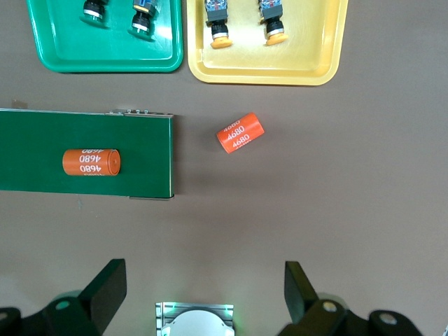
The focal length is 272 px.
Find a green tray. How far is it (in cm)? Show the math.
Pixel: (63, 48)
Edges: (33, 36), (182, 36)
Apparent span = 182 - 33 = 149 px
Real span ≈ 25.2 cm
Depth = focal length · real span / apparent span = 272 · 25.2 / 149 = 46.0 cm
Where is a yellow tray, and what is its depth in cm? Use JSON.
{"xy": [307, 43], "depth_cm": 48.7}
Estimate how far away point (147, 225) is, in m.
0.607
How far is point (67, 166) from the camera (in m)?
0.452
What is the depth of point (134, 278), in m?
0.655
